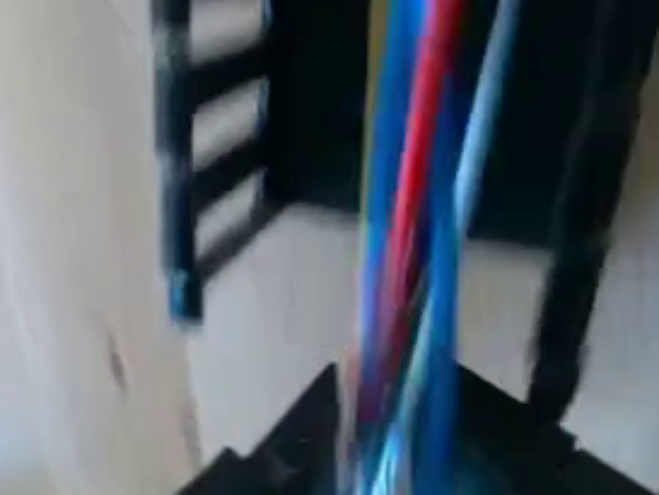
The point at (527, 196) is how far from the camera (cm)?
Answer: 12.0 centimeters.
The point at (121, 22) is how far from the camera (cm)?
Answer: 13.8 centimeters.
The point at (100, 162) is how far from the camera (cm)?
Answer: 15.1 centimeters.
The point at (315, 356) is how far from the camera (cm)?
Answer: 15.1 centimeters.
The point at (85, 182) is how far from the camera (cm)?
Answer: 15.4 centimeters.
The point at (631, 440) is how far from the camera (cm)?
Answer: 13.5 centimeters.
